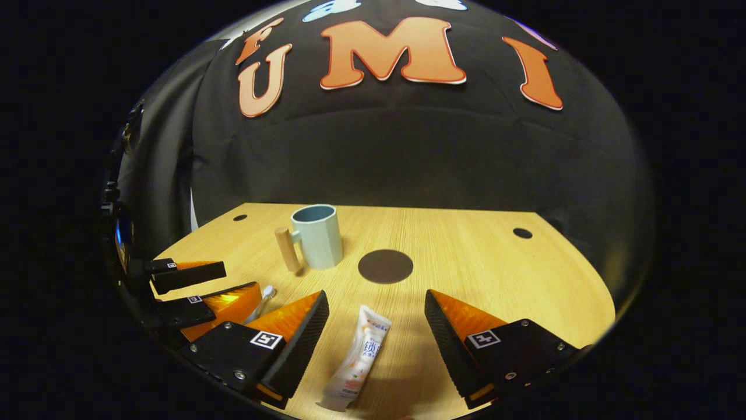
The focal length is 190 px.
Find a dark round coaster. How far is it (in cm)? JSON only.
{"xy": [384, 266], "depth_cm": 27.6}
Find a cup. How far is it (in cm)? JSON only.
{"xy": [317, 252], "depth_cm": 25.8}
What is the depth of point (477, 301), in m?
0.19
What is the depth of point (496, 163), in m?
0.37
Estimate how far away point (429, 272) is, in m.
0.26
